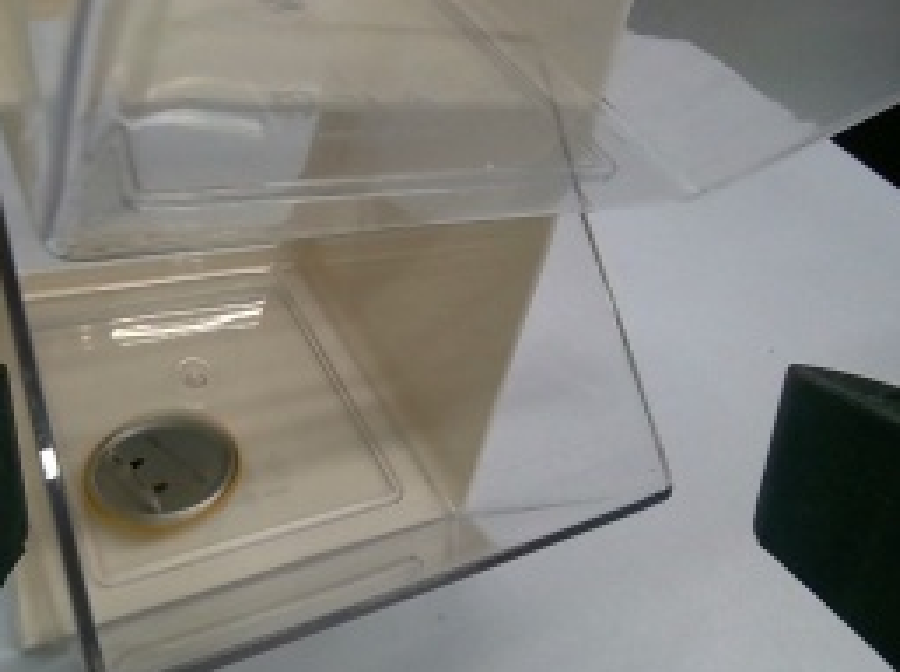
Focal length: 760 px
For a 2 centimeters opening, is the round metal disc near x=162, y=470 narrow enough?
Nope

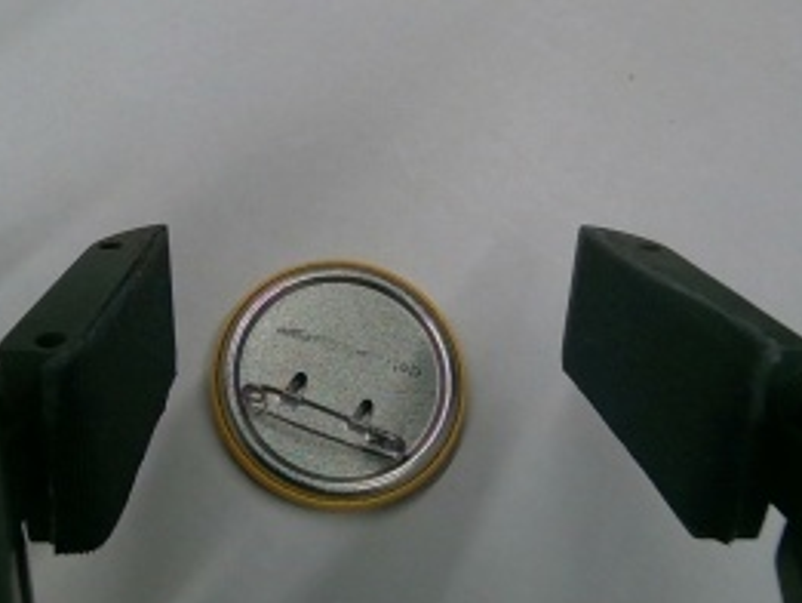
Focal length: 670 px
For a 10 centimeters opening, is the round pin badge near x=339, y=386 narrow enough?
Yep

